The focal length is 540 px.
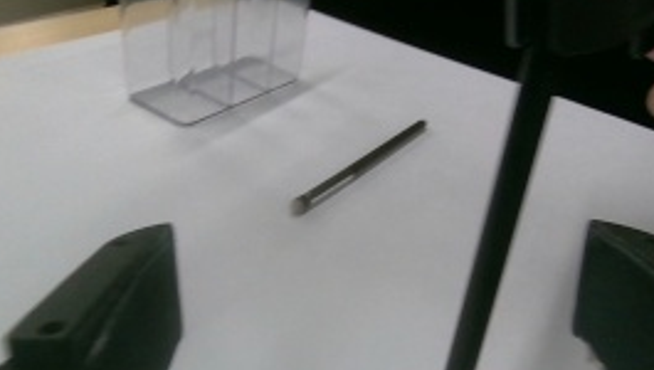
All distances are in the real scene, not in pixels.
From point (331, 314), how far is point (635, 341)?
0.16m

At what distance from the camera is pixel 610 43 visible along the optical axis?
3.77 inches

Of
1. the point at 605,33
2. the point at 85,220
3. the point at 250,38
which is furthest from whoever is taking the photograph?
the point at 250,38

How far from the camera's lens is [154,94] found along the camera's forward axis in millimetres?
353

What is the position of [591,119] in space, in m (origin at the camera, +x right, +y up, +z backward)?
(0.223, 0.055, -0.457)

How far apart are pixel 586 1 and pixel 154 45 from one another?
0.947ft

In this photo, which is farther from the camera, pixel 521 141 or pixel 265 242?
pixel 265 242

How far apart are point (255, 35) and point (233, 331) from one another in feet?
0.72

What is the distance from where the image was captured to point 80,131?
0.33 metres

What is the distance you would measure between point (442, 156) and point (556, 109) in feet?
0.53

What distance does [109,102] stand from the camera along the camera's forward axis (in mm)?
360

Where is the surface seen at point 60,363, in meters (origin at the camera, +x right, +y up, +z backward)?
(-0.032, -0.021, -0.062)

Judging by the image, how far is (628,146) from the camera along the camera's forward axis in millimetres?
426

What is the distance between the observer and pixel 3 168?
283 millimetres

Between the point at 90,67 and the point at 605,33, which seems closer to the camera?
the point at 605,33

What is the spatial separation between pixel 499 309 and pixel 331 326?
0.275ft

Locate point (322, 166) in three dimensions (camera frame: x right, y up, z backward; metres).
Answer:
(-0.003, 0.011, -0.333)

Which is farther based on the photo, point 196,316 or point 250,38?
point 250,38

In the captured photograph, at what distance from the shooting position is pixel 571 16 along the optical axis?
0.09m

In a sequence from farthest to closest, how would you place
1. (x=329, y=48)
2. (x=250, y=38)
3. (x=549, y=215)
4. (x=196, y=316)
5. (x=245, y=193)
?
(x=329, y=48) > (x=250, y=38) > (x=549, y=215) > (x=245, y=193) > (x=196, y=316)

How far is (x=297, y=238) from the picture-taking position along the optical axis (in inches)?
10.74

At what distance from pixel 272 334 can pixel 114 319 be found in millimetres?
155

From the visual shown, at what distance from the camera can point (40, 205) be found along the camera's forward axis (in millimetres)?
263
